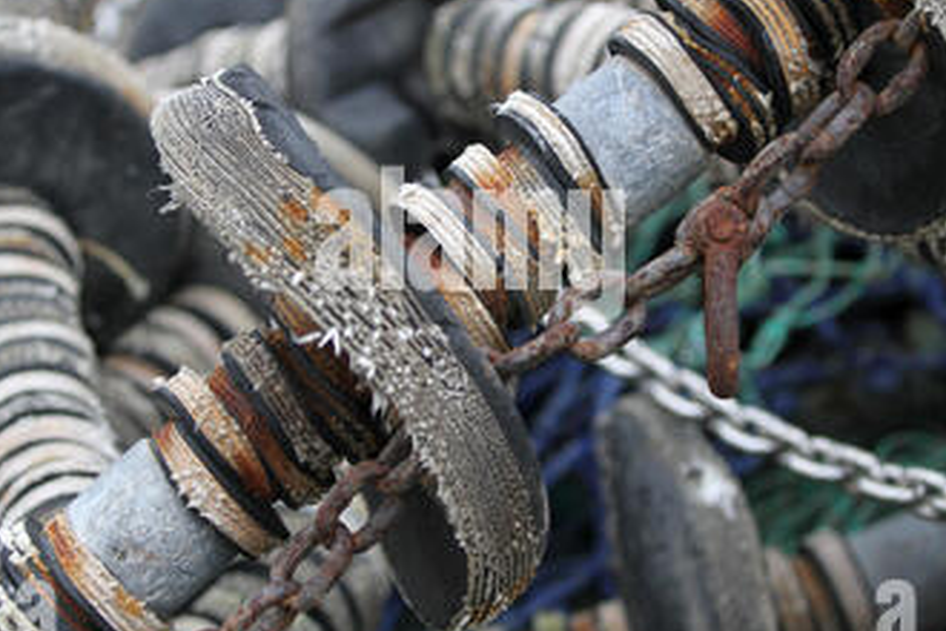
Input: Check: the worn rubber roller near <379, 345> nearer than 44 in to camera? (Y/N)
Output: N
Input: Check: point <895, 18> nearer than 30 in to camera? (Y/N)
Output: N
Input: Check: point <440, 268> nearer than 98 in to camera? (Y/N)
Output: Y
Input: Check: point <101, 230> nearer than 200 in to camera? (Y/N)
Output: Y
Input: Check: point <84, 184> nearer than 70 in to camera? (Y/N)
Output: N
